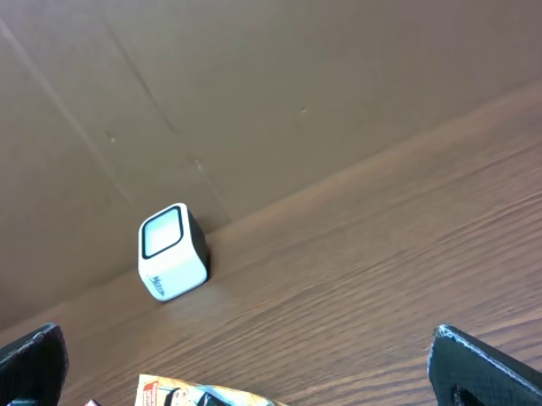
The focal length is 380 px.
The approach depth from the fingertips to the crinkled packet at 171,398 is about five inches.
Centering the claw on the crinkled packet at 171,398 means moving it two inches left and seven inches down.
